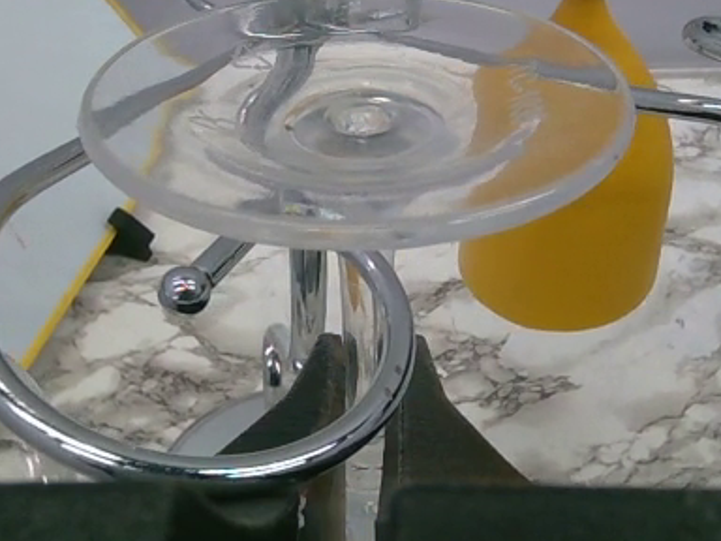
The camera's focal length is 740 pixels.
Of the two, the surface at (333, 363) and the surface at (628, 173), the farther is the surface at (628, 173).
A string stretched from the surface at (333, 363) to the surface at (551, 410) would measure 36.8 centimeters.
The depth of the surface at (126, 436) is 43.4 centimeters.
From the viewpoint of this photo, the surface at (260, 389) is 46.0 centimeters away.
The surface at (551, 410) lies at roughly 46.5 centimeters from the camera.
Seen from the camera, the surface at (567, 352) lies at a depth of 49.5 centimeters.
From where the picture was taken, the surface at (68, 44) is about 49.6 centimeters away.
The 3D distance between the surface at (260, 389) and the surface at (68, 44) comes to 26.1 centimeters.
